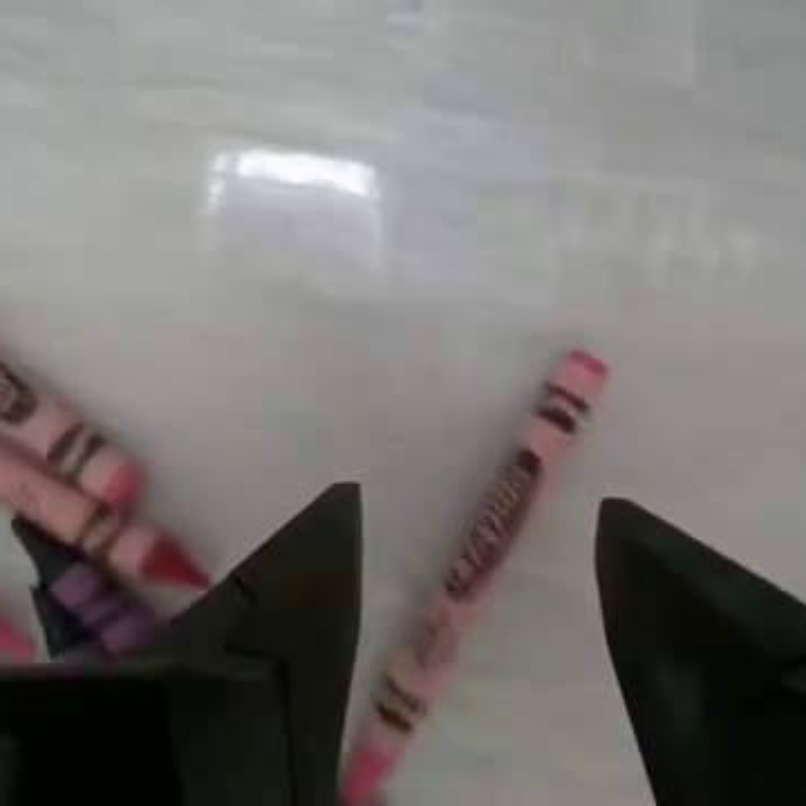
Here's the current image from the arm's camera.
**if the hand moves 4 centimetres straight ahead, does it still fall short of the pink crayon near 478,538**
no

